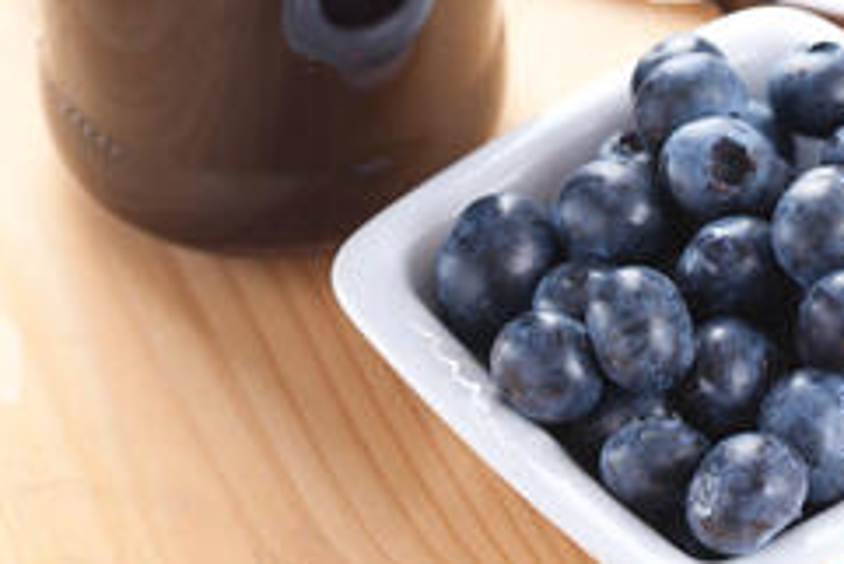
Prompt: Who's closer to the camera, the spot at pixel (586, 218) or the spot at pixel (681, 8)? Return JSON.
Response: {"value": "spot at pixel (586, 218)"}

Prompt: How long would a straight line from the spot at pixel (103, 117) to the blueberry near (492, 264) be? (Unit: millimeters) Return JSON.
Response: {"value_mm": 58}

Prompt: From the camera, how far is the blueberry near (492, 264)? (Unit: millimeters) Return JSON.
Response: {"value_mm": 415}

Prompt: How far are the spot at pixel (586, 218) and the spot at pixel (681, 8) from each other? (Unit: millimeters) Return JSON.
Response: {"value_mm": 73}

